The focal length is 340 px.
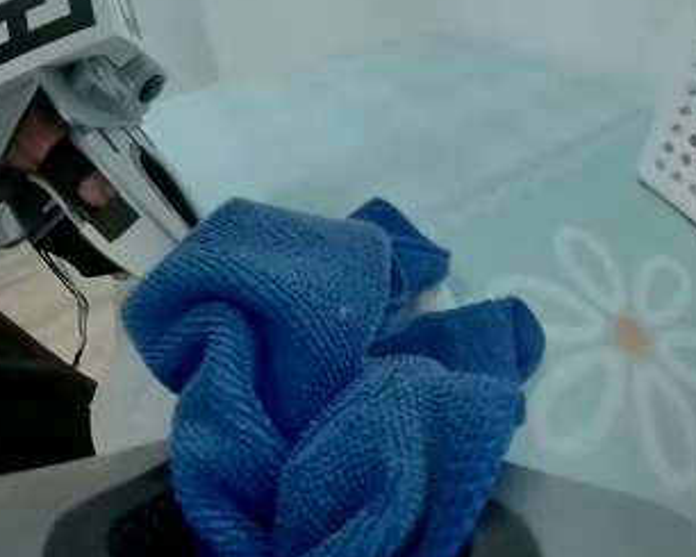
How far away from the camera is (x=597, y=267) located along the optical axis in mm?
190

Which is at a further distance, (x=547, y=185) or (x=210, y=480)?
(x=547, y=185)

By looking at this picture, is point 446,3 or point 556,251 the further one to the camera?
point 446,3

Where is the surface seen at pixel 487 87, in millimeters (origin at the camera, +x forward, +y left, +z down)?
(352, -165, -213)

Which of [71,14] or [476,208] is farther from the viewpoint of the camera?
[476,208]

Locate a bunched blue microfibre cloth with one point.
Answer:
(315,424)

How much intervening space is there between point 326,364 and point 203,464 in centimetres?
3.4

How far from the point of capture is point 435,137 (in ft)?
0.93

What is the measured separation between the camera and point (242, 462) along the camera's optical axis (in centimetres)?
6.6

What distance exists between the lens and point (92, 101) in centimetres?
10.3

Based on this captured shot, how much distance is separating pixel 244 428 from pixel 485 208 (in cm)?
21.0

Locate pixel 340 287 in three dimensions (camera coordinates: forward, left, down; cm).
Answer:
(8.4, 0.2, 0.2)

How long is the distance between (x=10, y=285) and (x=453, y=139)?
1.79 metres

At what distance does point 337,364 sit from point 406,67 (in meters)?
0.45

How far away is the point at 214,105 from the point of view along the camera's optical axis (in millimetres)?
377

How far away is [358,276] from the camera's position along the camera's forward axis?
3.48 inches

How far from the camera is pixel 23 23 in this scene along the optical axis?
0.215ft

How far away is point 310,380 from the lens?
2.99 inches
